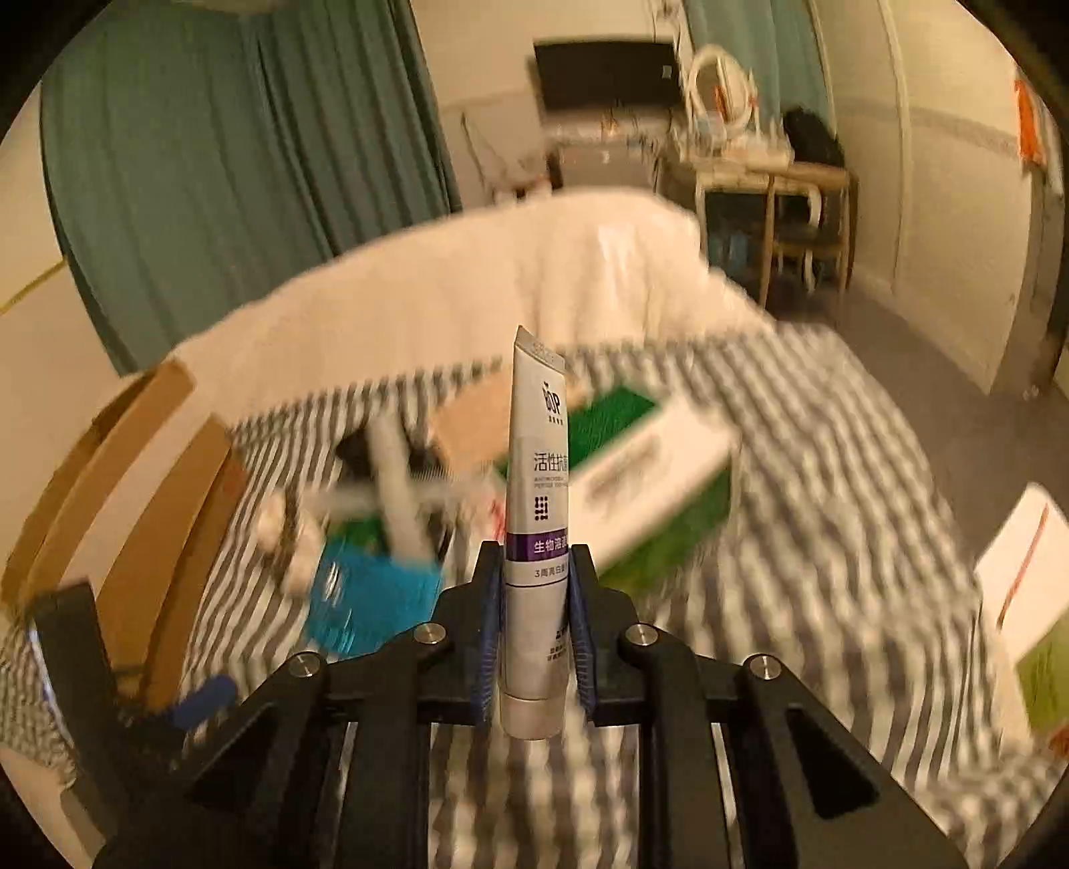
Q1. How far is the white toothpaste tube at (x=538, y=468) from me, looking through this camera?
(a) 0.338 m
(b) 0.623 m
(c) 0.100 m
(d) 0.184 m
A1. c

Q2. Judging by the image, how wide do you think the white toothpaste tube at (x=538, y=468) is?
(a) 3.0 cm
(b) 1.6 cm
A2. b

